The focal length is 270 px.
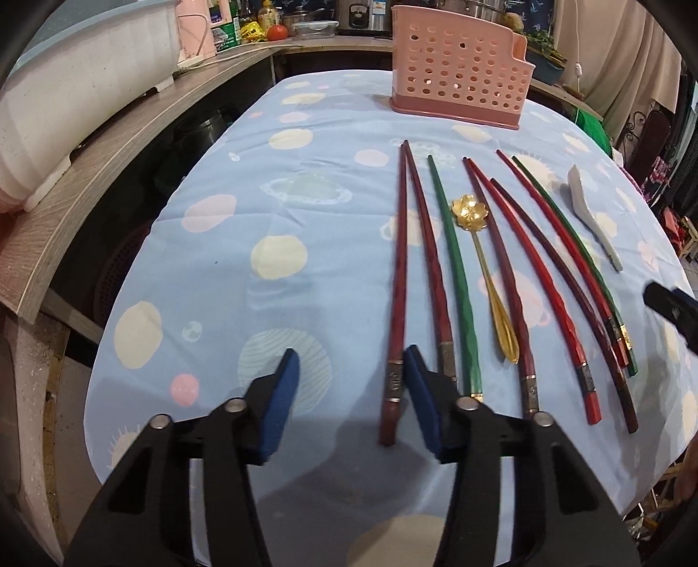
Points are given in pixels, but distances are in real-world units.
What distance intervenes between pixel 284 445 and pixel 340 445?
0.083 ft

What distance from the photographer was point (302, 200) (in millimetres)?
185

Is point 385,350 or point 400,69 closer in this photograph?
point 385,350

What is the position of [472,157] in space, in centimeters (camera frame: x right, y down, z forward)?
(12.0, -12.2, 22.0)

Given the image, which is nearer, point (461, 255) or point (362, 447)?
point (362, 447)

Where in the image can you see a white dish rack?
(77, 87)

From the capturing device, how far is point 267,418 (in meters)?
0.074

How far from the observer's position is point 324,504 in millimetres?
87

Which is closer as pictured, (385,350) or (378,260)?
(385,350)

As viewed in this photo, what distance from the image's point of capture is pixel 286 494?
89mm

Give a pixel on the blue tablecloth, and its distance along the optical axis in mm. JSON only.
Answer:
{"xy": [261, 209], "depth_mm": 181}

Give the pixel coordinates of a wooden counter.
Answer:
(109, 143)

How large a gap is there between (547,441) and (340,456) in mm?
83

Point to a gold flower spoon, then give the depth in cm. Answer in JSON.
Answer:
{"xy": [479, 261], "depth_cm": 15.4}

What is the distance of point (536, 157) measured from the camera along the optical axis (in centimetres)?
23.0

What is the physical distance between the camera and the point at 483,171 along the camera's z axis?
207 millimetres

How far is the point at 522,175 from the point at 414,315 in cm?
19.1

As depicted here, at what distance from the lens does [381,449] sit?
10.1cm

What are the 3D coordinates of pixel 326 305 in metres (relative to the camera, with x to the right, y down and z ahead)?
(-0.012, 0.011, 0.140)

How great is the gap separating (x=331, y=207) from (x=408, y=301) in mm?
86

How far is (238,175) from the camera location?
0.208 meters

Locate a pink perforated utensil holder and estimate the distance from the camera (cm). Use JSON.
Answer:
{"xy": [457, 84], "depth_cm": 23.6}
